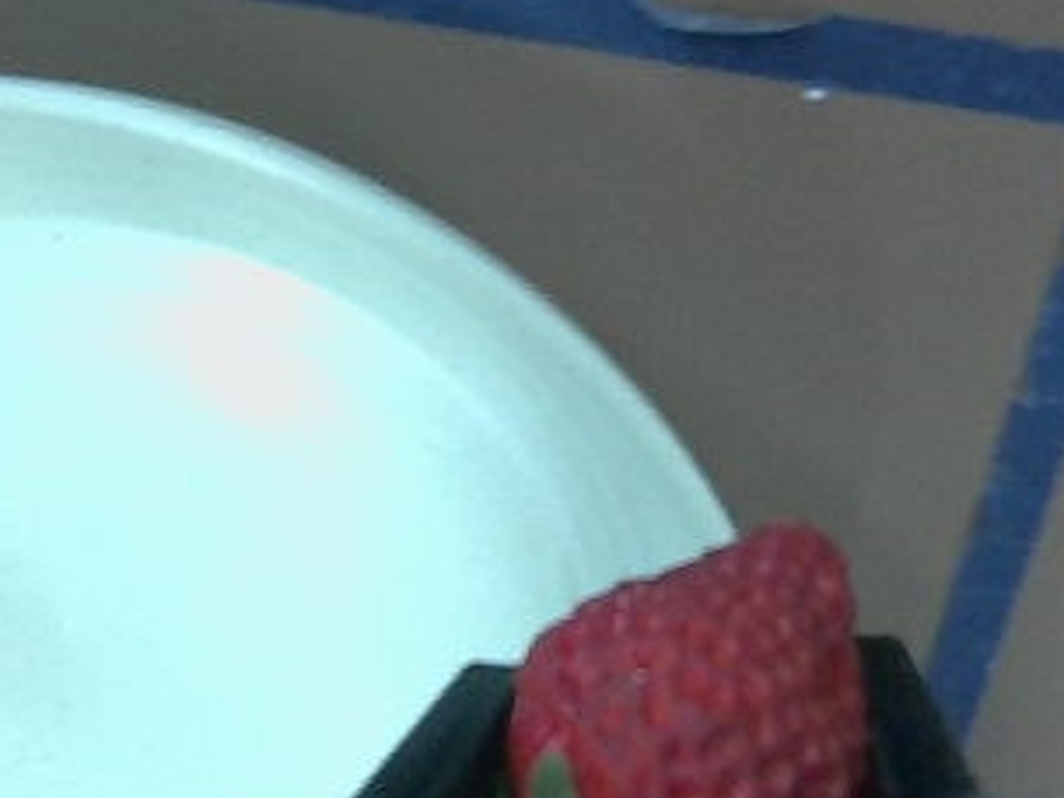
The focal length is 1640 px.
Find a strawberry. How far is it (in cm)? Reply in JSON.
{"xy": [691, 715], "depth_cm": 12.6}
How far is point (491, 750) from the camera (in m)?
0.134
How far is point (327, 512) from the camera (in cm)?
23.8
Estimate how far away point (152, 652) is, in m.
0.256
